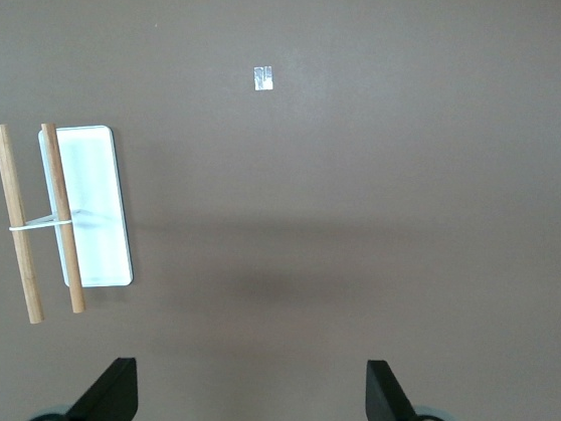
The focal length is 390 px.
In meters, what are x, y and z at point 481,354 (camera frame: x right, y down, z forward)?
(0.307, 0.220, 0.589)

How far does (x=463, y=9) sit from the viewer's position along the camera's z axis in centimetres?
50.5

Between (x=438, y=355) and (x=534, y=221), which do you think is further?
(x=438, y=355)

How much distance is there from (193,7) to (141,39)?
0.273 ft

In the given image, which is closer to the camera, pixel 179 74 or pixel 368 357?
pixel 179 74

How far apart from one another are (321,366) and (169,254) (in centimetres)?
29.3

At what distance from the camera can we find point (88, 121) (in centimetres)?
55.3

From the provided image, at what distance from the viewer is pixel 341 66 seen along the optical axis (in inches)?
20.65

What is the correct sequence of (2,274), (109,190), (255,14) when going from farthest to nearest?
(2,274) > (109,190) > (255,14)

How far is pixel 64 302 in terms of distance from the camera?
0.607 meters

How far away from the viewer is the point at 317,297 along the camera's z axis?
58.5cm

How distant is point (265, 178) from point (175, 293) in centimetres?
22.7

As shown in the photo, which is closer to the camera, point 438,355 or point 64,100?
point 64,100

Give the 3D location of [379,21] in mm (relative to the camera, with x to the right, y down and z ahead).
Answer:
(129, -246, 512)

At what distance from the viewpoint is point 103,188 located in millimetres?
565

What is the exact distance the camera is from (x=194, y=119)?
1.792 feet

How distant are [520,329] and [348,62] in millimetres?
465

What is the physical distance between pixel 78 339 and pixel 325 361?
1.302ft

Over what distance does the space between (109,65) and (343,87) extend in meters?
0.324

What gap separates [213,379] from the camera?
2.029 ft

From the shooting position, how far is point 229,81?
535 millimetres

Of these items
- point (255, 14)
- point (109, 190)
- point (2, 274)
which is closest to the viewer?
point (255, 14)

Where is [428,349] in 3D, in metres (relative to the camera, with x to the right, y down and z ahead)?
(0.227, 0.213, 0.591)
